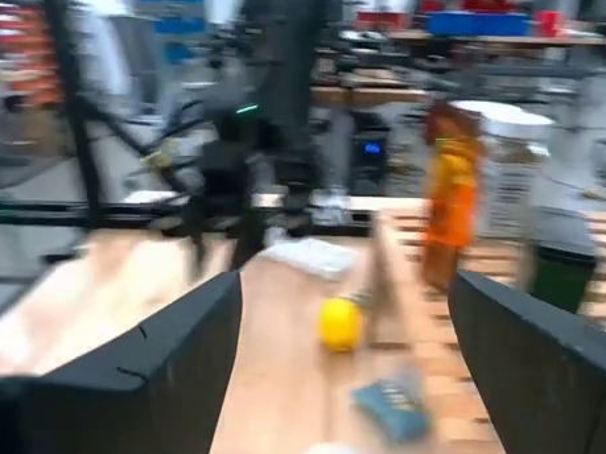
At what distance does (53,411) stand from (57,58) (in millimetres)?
741

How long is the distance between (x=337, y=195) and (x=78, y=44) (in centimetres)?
52.1

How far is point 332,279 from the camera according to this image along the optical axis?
62.4cm

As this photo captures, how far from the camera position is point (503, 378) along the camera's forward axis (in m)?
0.08

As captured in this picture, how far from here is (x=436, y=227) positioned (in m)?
0.29

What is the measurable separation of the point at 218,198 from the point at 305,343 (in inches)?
7.80

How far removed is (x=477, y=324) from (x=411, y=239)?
300 mm

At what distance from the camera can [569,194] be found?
3.07m

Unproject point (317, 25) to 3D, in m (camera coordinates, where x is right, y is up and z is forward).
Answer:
(0.021, 0.292, 0.613)

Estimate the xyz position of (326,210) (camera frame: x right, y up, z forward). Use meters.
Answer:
(0.045, 0.031, 0.806)

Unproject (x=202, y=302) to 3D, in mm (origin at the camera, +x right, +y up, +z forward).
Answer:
(-20, -15, 87)

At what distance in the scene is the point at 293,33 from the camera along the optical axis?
1.908ft

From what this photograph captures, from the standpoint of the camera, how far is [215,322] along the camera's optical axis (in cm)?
8.6

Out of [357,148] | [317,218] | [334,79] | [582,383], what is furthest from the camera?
[357,148]

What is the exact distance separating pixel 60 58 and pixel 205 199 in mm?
382

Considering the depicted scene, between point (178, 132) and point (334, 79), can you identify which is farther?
point (334, 79)

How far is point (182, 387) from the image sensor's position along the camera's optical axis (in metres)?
0.07

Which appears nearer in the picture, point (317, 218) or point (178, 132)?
point (178, 132)

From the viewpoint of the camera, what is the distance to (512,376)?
79 millimetres

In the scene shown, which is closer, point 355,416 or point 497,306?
point 497,306

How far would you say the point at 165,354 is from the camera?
66 mm

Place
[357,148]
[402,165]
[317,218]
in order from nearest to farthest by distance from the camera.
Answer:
[317,218]
[357,148]
[402,165]

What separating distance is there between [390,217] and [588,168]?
153.72 inches
